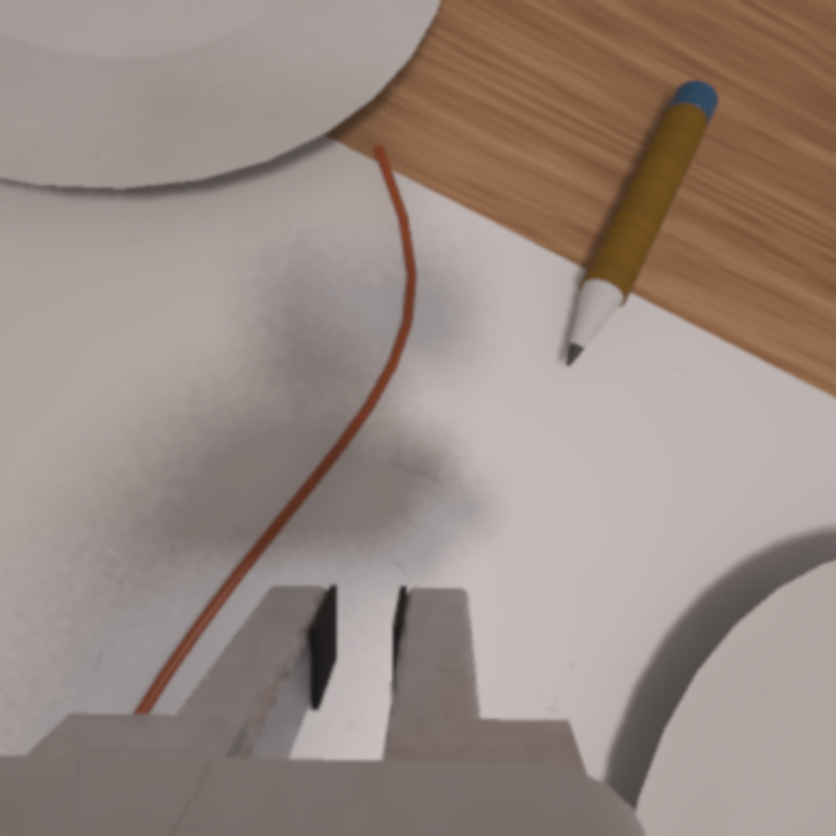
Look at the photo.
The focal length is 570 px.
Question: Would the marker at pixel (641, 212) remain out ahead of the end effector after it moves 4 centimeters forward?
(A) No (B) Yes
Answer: (B)

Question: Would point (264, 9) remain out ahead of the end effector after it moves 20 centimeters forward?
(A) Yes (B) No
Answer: (B)

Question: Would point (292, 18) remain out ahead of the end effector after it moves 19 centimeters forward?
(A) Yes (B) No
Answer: (B)

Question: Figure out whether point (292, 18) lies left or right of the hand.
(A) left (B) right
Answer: (A)

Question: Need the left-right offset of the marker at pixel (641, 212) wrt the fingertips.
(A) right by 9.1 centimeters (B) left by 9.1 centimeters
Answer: (A)

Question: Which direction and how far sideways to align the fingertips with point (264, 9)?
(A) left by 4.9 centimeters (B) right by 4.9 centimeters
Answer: (A)

